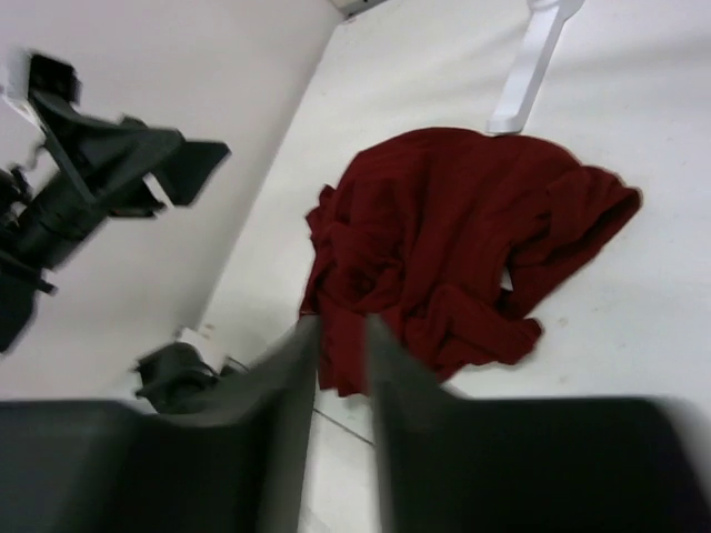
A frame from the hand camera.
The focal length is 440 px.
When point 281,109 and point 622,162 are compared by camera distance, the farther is point 281,109.
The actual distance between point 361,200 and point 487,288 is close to 175 mm.
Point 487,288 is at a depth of 381 mm.
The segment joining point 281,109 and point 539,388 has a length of 761 mm.
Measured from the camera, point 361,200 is 484 mm away.
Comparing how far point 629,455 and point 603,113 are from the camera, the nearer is point 629,455.
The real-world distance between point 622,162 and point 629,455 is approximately 417 mm.
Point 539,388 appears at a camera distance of 349 mm.
